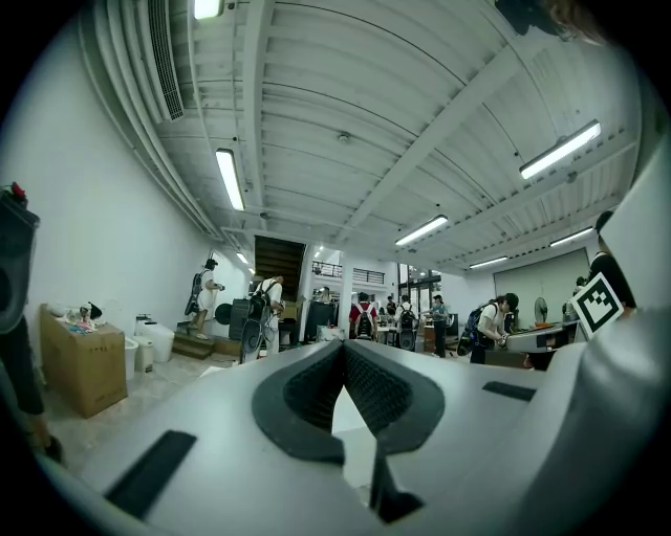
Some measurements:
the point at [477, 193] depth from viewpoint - 1.77 m
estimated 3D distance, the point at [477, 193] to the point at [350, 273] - 2.89 m
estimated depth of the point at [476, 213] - 2.17 m
